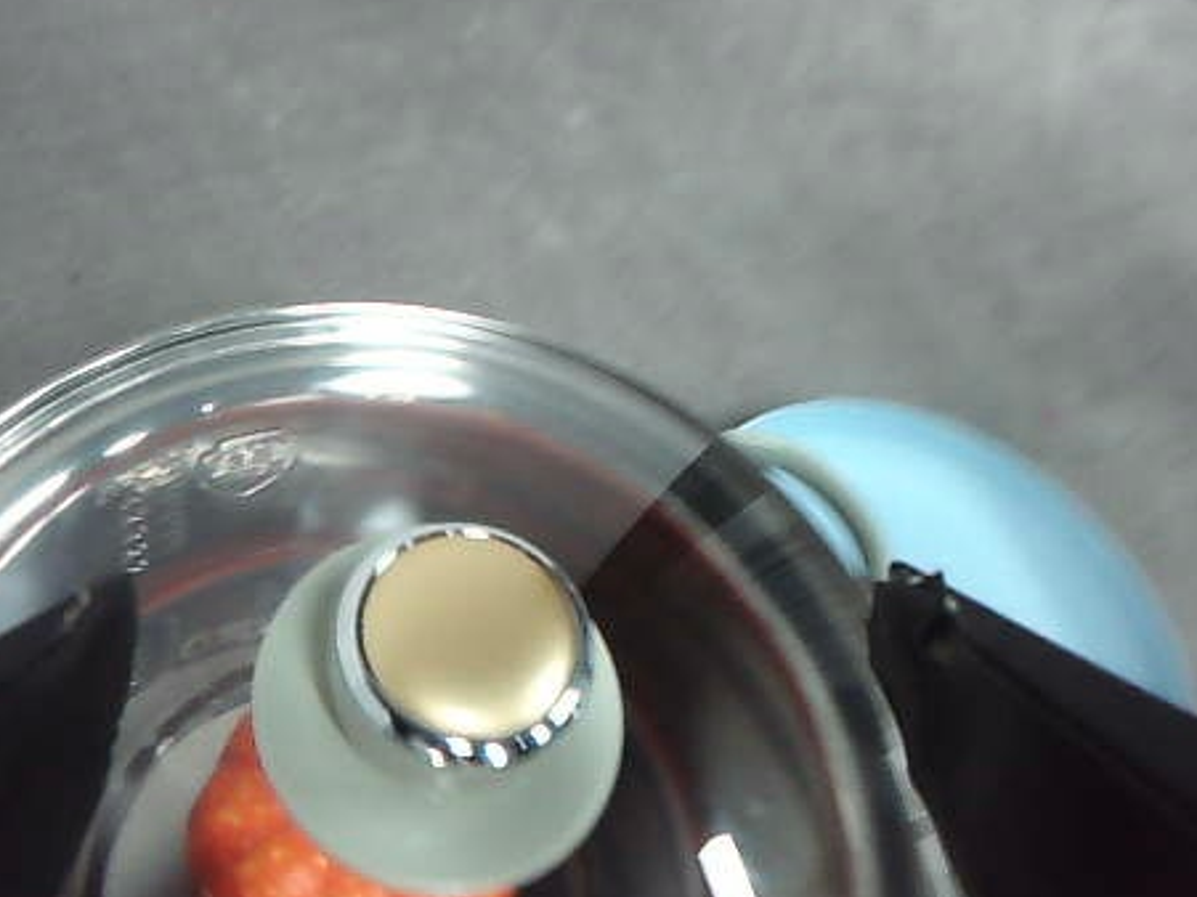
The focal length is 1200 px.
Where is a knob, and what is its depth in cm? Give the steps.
Location: (441, 707)
Endpoints: (406, 539), (543, 745)
Size in the image = √((543 − 406)² + (745 − 539)²) = 247 px
True size ≈ 4.4 cm
Distance = focal length × true size / size in the image = 1200 × 4.4 / 247 = 21.4 cm
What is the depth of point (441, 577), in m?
0.218
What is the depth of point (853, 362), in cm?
55.1
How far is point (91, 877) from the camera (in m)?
0.307
